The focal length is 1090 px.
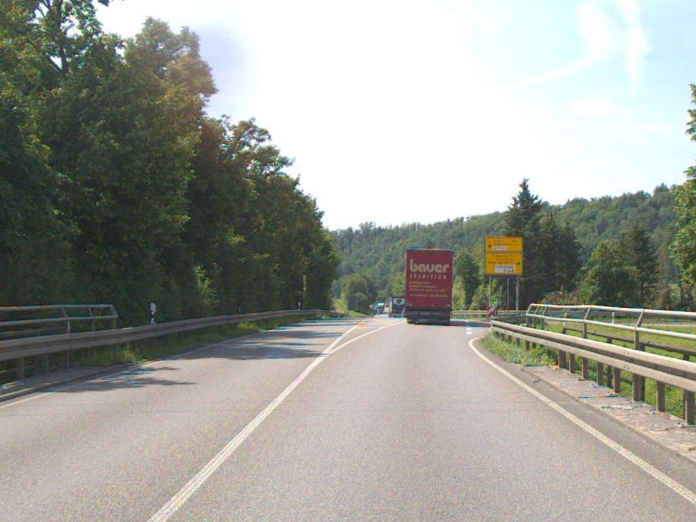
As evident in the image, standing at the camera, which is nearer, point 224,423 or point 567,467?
point 567,467

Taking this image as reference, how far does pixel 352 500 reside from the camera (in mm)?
8182

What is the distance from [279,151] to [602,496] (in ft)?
211

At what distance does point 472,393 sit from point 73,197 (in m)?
16.9

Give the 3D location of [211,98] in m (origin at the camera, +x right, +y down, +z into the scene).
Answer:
(-5.46, -6.20, 44.20)

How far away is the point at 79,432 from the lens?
40.8ft

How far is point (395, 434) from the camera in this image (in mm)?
11985

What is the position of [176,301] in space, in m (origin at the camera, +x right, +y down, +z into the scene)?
(-6.32, 1.44, 40.75)

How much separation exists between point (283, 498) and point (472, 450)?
3057 mm

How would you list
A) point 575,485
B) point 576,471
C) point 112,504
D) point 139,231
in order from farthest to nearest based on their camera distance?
point 139,231
point 576,471
point 575,485
point 112,504

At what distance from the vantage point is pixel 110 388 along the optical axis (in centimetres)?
1834

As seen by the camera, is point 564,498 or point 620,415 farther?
point 620,415

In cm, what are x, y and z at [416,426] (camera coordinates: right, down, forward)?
(80, 186, 1277)

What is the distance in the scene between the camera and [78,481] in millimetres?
9064

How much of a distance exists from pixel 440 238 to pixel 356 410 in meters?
44.0

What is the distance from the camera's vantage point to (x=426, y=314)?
58085 mm

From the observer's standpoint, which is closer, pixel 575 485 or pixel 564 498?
pixel 564 498

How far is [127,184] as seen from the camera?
3083 centimetres

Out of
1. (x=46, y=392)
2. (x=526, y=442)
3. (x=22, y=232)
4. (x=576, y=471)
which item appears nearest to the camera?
(x=576, y=471)

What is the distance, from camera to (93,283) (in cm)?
3069

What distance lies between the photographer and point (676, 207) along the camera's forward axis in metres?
47.0

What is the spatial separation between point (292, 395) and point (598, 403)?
4.70m

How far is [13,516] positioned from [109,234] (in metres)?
24.3
